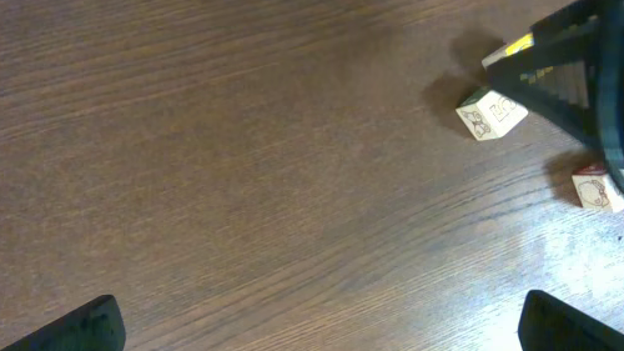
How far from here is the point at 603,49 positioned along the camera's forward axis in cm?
14.9

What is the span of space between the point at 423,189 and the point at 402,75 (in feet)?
0.28

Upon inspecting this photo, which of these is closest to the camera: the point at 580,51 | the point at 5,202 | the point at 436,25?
the point at 580,51

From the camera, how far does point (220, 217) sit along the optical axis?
277 millimetres

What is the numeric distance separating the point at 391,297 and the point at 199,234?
0.14 metres

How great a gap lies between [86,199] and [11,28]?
117 millimetres

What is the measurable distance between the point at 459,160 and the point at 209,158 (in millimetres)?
184

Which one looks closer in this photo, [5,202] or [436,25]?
[5,202]

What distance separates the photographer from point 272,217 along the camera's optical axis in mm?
282

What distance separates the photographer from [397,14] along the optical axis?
0.30 metres

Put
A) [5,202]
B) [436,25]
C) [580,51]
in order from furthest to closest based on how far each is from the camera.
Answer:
1. [436,25]
2. [5,202]
3. [580,51]

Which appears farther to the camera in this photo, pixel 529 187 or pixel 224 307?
pixel 529 187

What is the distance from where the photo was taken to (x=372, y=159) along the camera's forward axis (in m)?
0.29

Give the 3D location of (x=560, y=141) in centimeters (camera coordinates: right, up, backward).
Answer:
(20.1, 2.7, -31.9)

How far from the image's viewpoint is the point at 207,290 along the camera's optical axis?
0.901 ft

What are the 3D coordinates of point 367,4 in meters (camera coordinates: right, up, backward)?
(0.041, 0.126, -0.295)

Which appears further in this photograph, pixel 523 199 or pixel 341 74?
pixel 523 199

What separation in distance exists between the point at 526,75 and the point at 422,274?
0.16 meters

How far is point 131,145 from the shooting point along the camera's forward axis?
268mm

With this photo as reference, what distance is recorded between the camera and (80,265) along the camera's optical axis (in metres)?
0.26

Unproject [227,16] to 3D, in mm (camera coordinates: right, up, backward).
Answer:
(-58, 109, -279)

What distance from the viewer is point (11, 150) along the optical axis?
25.7 cm

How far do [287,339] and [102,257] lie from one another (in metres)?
0.13
